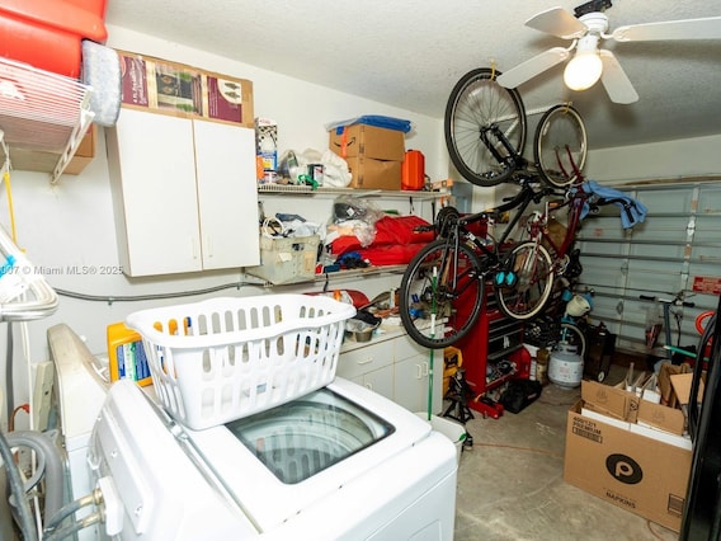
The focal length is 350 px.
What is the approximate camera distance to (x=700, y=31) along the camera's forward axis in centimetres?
136

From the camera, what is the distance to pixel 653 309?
13.0 feet

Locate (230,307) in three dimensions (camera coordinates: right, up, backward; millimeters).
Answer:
(-475, -137, -1285)

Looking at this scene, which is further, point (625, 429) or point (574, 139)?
point (574, 139)

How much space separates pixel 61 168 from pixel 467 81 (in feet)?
6.98

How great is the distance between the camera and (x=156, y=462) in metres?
0.64

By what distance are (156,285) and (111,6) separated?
1309 mm

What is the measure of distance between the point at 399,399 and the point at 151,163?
2155 millimetres

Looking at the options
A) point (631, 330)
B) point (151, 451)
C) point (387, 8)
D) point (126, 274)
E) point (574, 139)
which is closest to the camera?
point (151, 451)

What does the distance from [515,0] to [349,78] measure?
1134mm

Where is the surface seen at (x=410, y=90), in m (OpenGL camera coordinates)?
(0.37, 1.32, -2.55)

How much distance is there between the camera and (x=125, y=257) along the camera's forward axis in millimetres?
1748

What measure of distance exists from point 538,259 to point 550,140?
1156 mm

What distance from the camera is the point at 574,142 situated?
336cm

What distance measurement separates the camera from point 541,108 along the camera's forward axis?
2848 mm

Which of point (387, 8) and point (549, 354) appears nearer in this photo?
point (387, 8)

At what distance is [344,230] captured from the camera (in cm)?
244

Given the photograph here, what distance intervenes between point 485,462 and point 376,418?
73.5 inches

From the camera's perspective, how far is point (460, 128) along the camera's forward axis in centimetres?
270

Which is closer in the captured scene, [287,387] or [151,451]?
[151,451]

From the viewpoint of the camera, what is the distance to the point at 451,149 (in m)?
2.26

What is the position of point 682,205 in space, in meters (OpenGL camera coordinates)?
(3.63, 0.74, -3.85)

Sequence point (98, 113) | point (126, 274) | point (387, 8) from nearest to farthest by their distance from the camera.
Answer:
point (98, 113)
point (387, 8)
point (126, 274)
